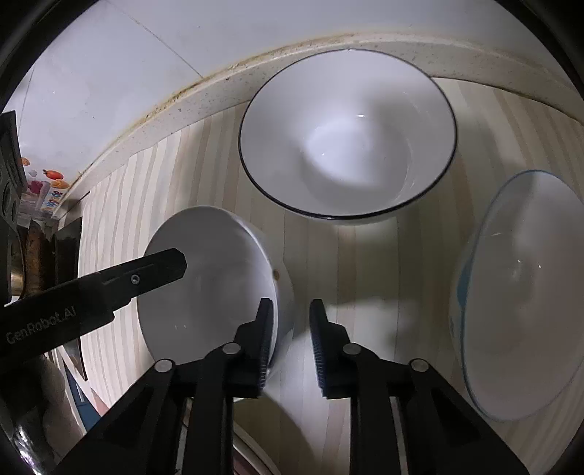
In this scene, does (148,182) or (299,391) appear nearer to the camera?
(299,391)

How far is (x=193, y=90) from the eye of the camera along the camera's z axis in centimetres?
16.6

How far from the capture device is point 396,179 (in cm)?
12.6

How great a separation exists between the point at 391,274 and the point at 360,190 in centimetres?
5.5

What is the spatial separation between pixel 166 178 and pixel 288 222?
160 mm

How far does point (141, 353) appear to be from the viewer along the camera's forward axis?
19.9cm

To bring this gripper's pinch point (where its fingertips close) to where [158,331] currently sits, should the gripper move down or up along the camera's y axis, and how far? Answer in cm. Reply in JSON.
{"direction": "down", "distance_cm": 2.1}

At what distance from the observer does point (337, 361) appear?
71 millimetres

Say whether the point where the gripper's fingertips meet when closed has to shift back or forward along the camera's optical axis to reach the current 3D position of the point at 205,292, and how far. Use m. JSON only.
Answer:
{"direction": "forward", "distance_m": 0.023}

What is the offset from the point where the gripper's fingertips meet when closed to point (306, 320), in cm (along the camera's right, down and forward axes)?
(0.9, 1.0, 1.0)

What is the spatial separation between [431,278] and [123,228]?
33.5cm

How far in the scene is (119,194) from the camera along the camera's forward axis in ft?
0.853

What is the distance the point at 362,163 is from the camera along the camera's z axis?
0.135 meters

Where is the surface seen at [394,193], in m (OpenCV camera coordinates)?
(0.064, -0.034, 0.126)

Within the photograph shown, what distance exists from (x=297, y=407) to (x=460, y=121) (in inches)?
9.58

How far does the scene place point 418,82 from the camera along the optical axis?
0.253ft

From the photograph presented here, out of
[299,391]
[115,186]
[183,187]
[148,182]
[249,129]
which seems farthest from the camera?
[115,186]

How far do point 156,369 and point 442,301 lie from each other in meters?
0.146

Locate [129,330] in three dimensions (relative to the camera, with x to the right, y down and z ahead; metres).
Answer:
(-0.200, 0.101, 0.212)

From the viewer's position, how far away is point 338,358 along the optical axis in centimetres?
7.2

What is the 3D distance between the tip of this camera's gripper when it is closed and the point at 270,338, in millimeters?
43

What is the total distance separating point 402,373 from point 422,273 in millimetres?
75

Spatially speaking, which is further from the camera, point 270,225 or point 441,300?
point 270,225

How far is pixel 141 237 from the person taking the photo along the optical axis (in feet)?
0.713

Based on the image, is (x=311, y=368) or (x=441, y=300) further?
(x=311, y=368)

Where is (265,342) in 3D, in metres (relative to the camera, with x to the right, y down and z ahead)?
(-0.010, 0.037, 0.082)

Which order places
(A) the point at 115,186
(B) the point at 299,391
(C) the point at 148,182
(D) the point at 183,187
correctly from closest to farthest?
1. (B) the point at 299,391
2. (D) the point at 183,187
3. (C) the point at 148,182
4. (A) the point at 115,186
